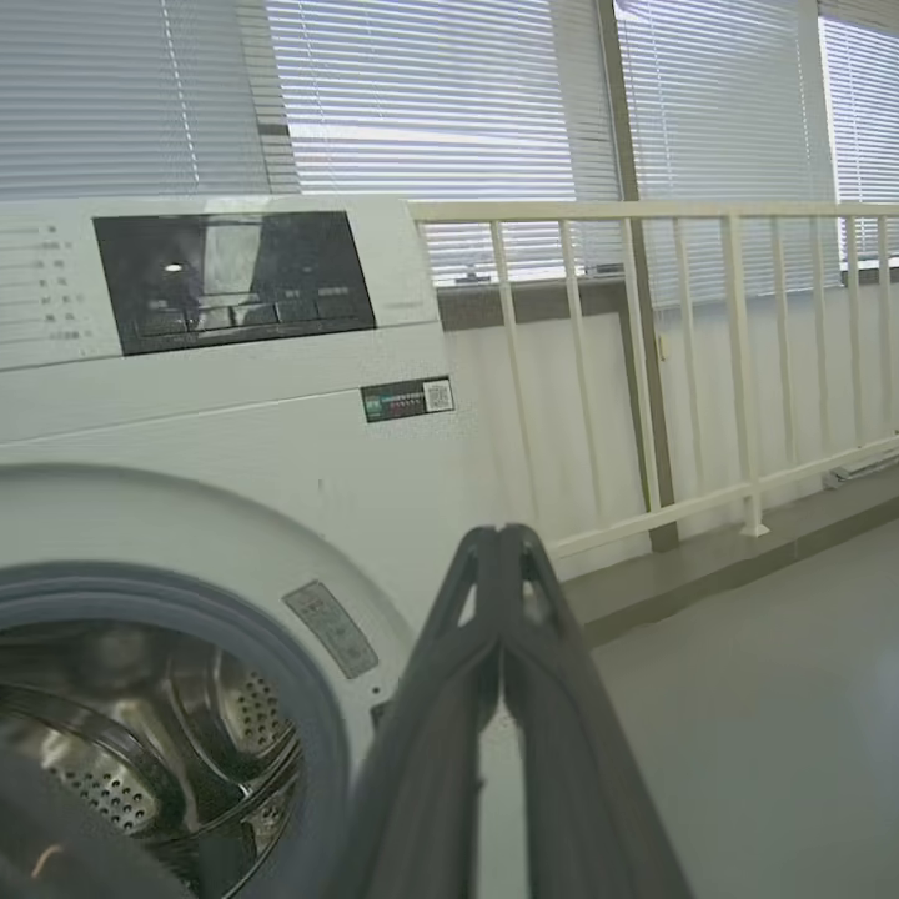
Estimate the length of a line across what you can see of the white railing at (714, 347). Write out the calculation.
Physical span ~ 83.4 cm
Opposite edges: (714, 202), (716, 508)
Apparent span = sqrt((716 - 714)**2 + (508 - 202)**2) = 306 px
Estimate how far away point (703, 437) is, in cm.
173.3
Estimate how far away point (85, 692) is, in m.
0.617
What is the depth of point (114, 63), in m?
1.119
